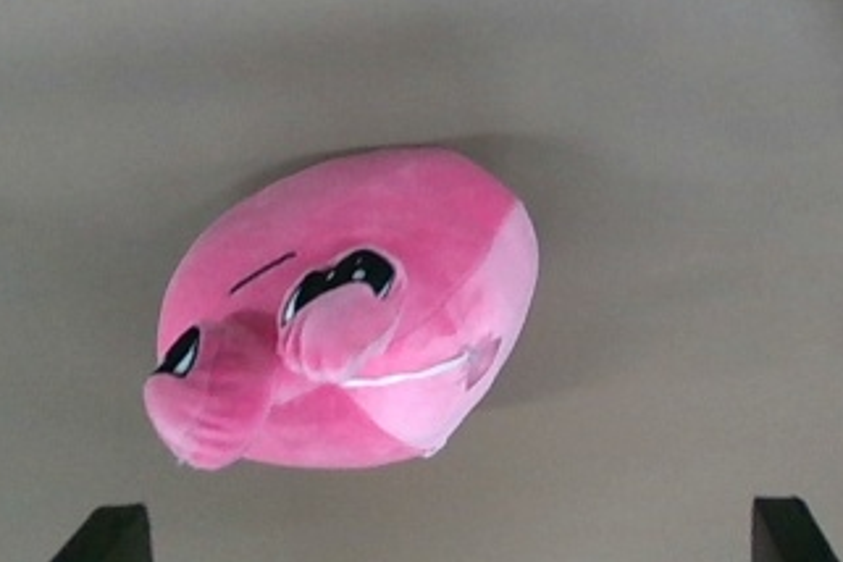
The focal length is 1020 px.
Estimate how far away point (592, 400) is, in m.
0.579
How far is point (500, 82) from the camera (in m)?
0.537
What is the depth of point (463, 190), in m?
0.468
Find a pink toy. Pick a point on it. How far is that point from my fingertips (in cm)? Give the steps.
Where the fingertips would meet: pixel (453, 518), depth ≈ 16.4 cm
Pink toy: pixel (353, 345), depth ≈ 36.5 cm
Ahead = object depth - fingertip depth = 36.5 - 16.4 = 20.1 cm
Right of the fingertips ≈ -4.9 cm
Down from the fingertips ≈ 1.1 cm
Straight-line distance = sqrt(ahead^2 + right^2 + down^2) = sqrt(20.1^2 + (-4.9)^2 + 1.1^2) = 20.7 cm
